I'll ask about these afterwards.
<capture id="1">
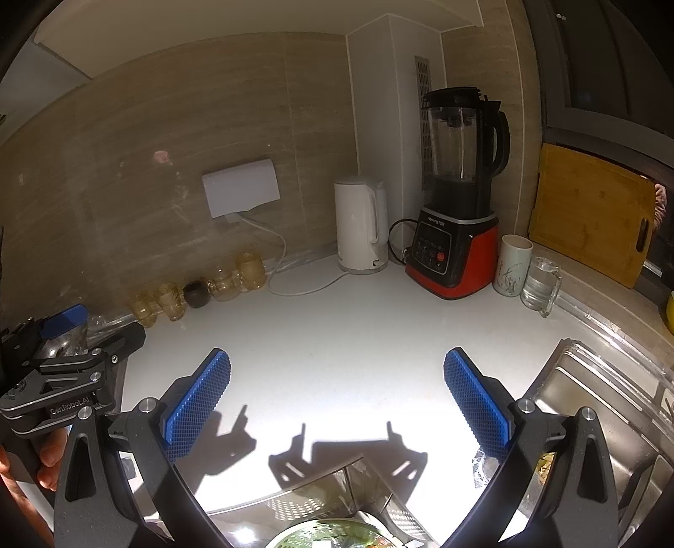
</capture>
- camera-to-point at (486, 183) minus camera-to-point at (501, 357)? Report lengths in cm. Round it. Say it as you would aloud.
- six centimetres
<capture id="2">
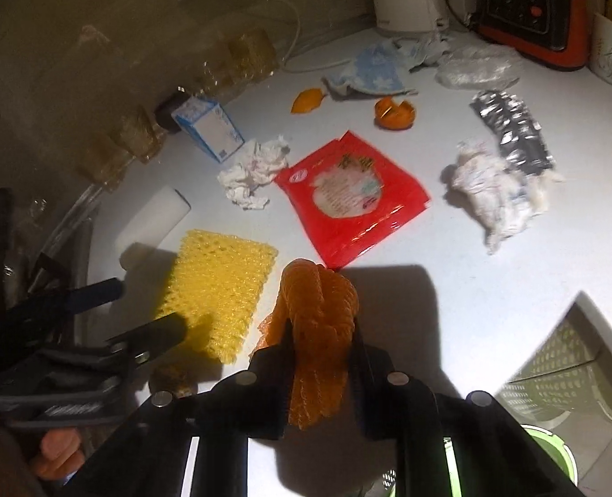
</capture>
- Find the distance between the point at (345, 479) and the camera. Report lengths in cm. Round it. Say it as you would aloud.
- eleven centimetres
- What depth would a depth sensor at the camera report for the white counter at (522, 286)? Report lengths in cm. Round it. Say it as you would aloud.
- thirteen centimetres
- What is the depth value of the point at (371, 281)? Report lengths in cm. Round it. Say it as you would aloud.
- seventeen centimetres
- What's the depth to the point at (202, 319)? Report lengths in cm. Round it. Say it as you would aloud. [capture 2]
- nineteen centimetres
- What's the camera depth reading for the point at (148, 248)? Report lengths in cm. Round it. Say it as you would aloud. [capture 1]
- fifty-six centimetres
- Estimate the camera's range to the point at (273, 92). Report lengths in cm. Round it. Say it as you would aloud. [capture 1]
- fifty-five centimetres
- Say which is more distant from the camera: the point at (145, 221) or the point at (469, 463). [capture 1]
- the point at (145, 221)
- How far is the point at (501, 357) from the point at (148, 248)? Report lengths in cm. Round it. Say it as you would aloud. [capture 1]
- eighty-six centimetres
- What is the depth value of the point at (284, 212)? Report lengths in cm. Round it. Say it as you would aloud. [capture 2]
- twenty-three centimetres
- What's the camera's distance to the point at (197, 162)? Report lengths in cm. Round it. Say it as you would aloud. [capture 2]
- thirty-three centimetres
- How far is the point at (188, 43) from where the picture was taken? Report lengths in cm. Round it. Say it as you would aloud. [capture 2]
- thirty-six centimetres
